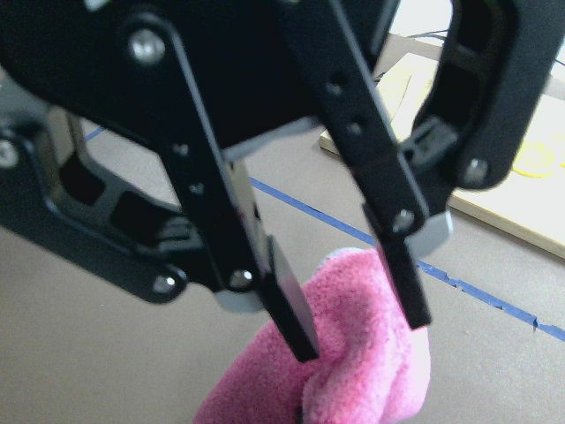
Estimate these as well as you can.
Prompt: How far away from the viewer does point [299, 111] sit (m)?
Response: 0.081 meters

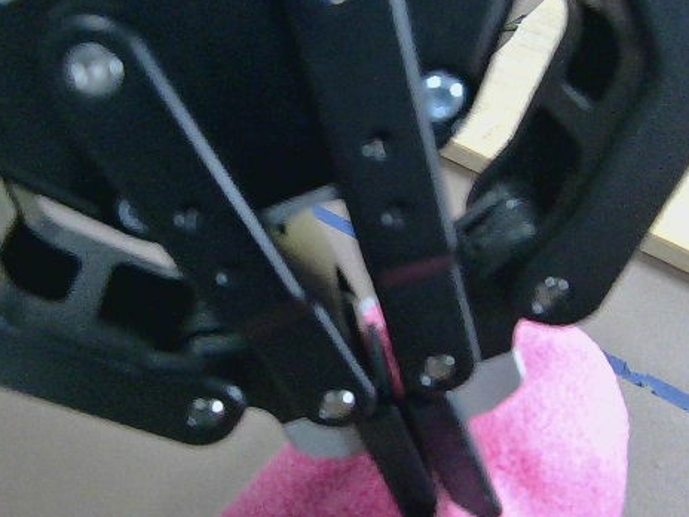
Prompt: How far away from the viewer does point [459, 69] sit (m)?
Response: 0.081 meters

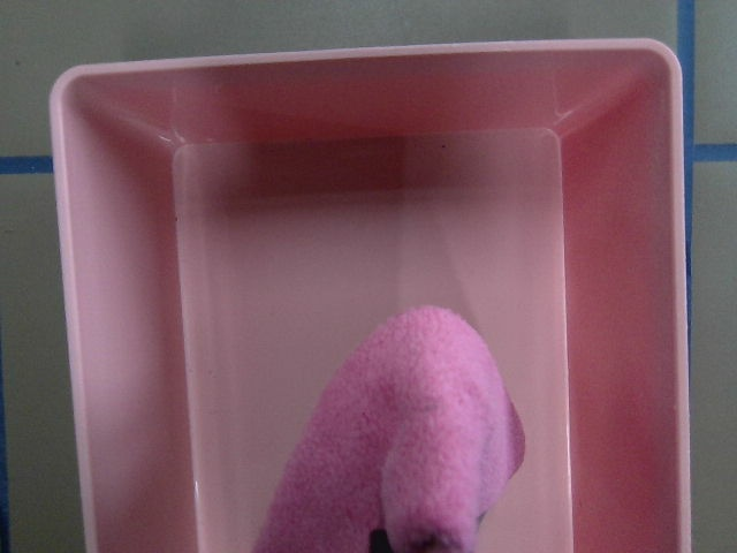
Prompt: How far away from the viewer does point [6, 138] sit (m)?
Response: 0.306 meters

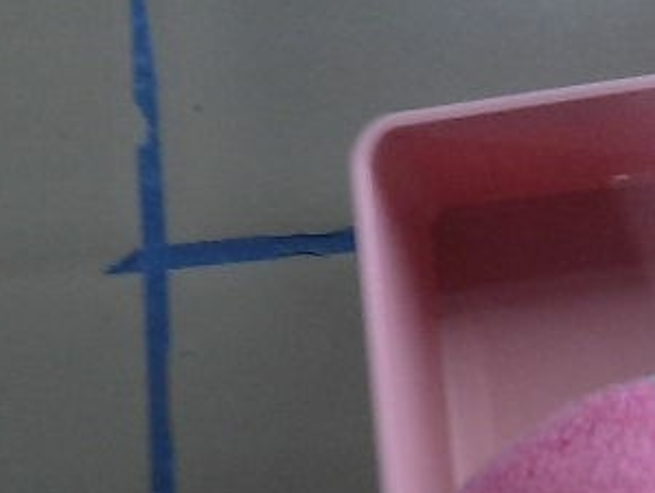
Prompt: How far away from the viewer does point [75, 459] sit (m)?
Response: 0.403 meters

